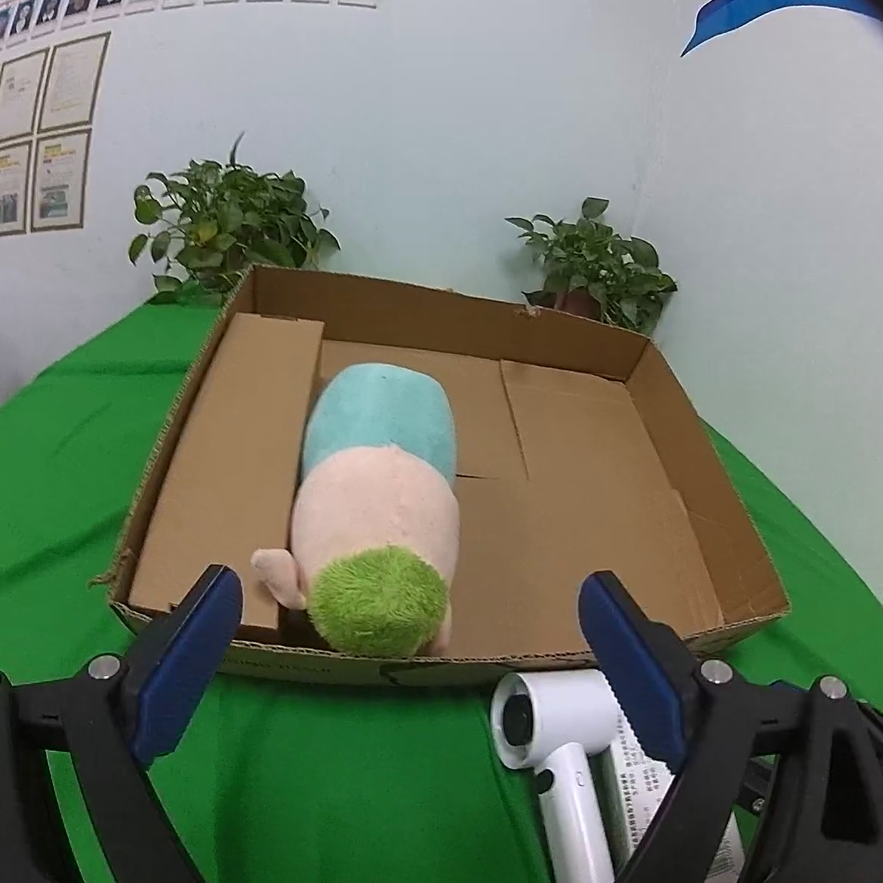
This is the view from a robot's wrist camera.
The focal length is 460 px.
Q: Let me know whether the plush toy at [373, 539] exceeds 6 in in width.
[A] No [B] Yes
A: A
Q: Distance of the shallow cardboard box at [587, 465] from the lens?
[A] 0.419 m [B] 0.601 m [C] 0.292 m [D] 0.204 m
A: A
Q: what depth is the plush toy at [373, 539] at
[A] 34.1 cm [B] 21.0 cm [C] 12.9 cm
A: B
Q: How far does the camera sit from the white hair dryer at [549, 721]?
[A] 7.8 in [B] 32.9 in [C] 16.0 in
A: A
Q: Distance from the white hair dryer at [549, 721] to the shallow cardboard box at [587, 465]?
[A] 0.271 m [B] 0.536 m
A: A
